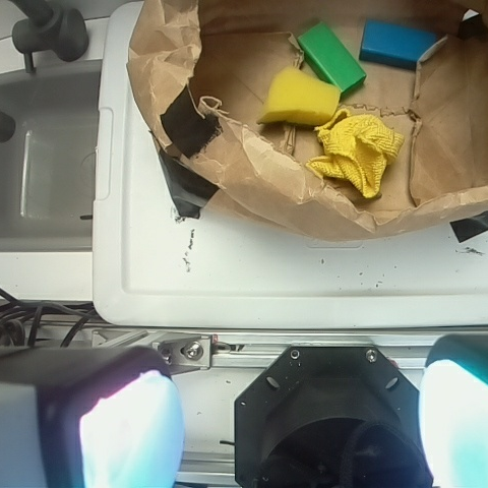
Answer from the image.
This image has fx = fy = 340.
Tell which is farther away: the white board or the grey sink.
grey sink

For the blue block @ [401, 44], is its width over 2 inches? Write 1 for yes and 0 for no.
0

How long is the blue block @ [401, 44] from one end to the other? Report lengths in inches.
2

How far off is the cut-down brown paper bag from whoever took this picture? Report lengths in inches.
7

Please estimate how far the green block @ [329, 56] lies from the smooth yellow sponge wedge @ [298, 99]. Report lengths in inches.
2

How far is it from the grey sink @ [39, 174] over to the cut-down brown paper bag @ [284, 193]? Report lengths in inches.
14

